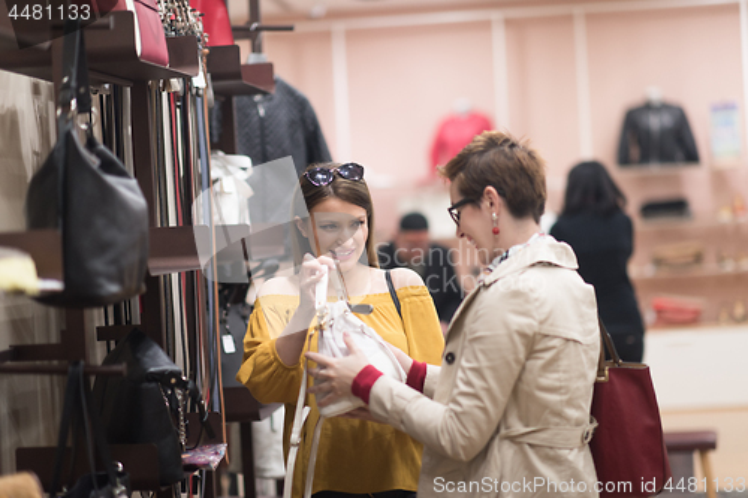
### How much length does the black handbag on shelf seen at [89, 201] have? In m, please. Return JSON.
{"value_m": 0.56}

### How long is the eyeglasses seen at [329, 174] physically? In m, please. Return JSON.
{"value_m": 0.15}

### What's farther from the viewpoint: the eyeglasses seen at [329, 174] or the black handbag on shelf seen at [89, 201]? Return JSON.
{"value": "eyeglasses"}

